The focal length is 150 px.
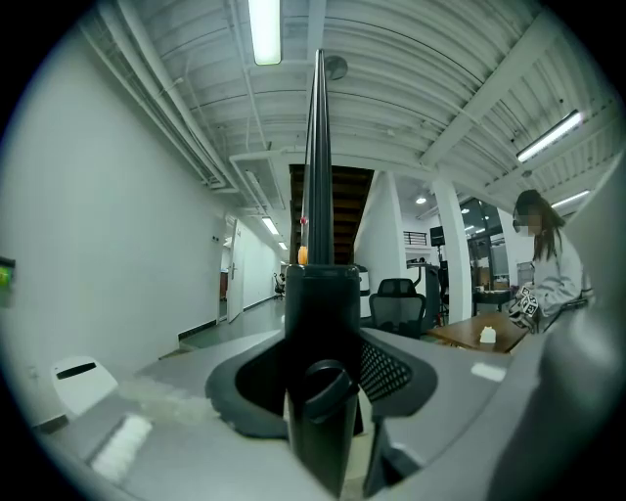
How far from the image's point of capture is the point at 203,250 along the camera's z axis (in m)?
2.087

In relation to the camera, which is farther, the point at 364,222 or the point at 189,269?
the point at 364,222

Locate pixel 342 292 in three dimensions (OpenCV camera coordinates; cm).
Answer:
(1.7, 2.5, 8.8)

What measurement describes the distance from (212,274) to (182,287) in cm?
75.8

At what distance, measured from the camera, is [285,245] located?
4.363m

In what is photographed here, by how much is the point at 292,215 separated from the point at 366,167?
1.464 metres

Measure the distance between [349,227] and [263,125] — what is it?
2239 millimetres

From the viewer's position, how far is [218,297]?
8.009 ft

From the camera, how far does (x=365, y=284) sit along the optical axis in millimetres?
2246

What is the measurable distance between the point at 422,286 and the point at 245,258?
3649 millimetres

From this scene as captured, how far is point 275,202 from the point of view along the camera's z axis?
2.957m

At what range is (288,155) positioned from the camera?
1659mm

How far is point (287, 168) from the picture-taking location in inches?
75.03

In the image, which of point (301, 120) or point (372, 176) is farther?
point (372, 176)

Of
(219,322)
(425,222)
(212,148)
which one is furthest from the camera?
(425,222)

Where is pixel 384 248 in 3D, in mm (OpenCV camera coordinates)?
(998, -50, 1991)

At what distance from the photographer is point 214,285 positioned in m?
2.383

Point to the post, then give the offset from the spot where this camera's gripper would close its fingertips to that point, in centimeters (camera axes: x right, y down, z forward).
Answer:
[320, 314], offset (-0.5, -1.5, -2.4)
